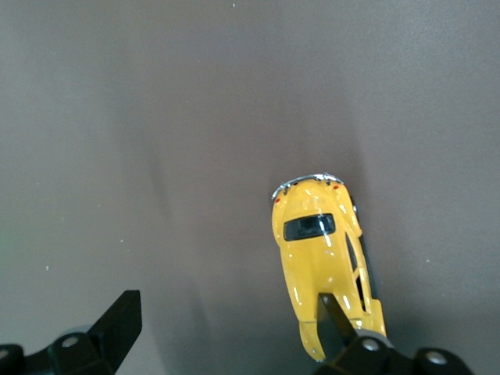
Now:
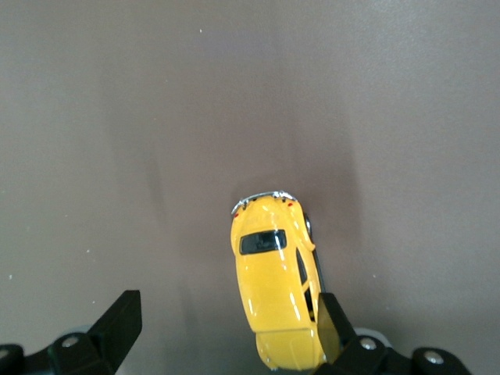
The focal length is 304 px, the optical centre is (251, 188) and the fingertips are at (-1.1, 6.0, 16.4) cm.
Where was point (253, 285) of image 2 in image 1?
[299, 273]
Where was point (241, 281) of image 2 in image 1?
[285, 269]
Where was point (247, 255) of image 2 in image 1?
[291, 242]
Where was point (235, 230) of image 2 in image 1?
[277, 216]
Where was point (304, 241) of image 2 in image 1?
[352, 225]
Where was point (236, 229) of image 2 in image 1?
[278, 214]
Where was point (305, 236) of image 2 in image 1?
[354, 220]
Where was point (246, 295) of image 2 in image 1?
[291, 283]
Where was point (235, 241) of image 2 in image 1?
[277, 228]
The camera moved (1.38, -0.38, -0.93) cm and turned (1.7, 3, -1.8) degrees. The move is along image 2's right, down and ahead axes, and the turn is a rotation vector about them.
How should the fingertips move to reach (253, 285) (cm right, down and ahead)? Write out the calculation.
In image 1: (299, 273)
Lens distortion: small
With the camera's turn undone = (299, 273) rotated by (-1.7, -3, 1.8) degrees = (280, 283)
Shift in x = 280 - 253 = 27 px
Pixels from centre = 280 - 251 = 29 px
Depth = (focal length * move right - pixels from centre * move ahead) / shift = (304 * 1.38 - 29 * (-0.93)) / 27 = (419.52 - (-26.97)) / 27 = 446.49 / 27 = 16.5 cm
Right of the camera = (x - centre x) * depth / focal length = (253 - 251) * 16.5 / 304 = 0.1 cm
Down from the camera = (y - centre y) * depth / focal length = (285 - 188) * 16.5 / 304 = 5.3 cm
From the fingertips = (right, down, depth) - fingertips = (0.1, 5.3, 16.5) - (-1.1, 6.0, 16.4) = (1.2, -0.7, 0.1) cm
Is that point where the fingertips would close? yes
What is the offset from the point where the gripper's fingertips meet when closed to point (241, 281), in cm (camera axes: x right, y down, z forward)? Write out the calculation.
In image 1: (285, 269)
Lens distortion: small
With the camera's turn undone = (285, 269) rotated by (-1.7, -3, 1.8) degrees = (266, 279)
Shift in x = 266 - 241 = 25 px
Pixels from centre = 266 - 251 = 15 px
Depth = (focal length * move right - pixels from centre * move ahead) / shift = (304 * 1.38 - 15 * (-0.93)) / 25 = (419.52 - (-13.95)) / 25 = 433.47 / 25 = 17.3 cm
Right of the camera = (x - centre x) * depth / focal length = (241 - 251) * 17.3 / 304 = -0.6 cm
Down from the camera = (y - centre y) * depth / focal length = (281 - 188) * 17.3 / 304 = 5.3 cm
From the fingertips = (right, down, depth) - fingertips = (-0.6, 5.3, 17.3) - (-1.1, 6.0, 16.4) = (0.5, -0.7, 0.9) cm
Is that point where the fingertips would close? maybe
